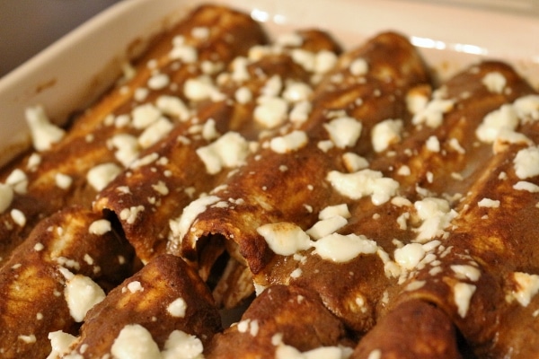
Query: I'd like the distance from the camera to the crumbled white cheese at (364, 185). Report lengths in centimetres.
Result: 32.6 centimetres
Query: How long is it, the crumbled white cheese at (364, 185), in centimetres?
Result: 2.5 centimetres
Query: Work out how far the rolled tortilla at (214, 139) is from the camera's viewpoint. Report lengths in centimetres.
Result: 35.8 centimetres
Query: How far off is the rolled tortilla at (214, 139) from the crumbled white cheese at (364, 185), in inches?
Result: 2.6 inches
